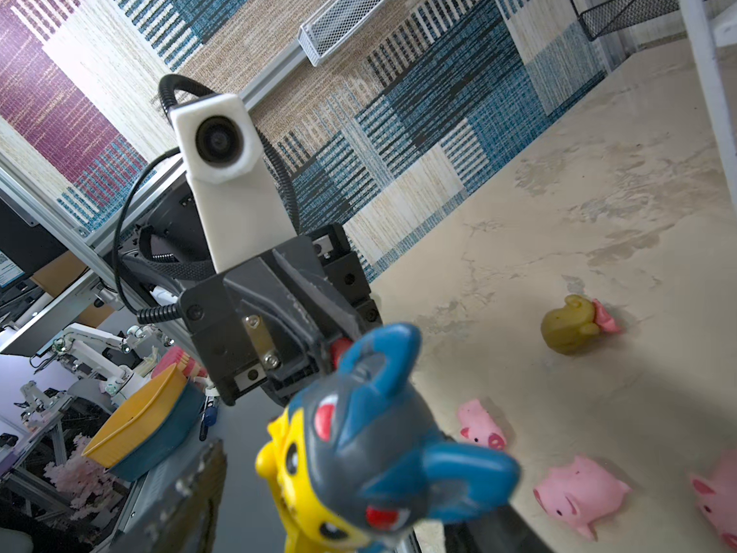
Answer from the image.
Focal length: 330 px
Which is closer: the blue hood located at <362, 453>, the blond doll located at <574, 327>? blue hood
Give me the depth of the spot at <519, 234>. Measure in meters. 0.485
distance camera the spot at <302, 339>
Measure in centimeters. 11.5
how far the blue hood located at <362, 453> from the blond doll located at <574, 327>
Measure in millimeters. 293
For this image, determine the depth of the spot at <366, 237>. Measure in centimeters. 71.9
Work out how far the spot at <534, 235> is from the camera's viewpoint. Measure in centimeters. 46.3
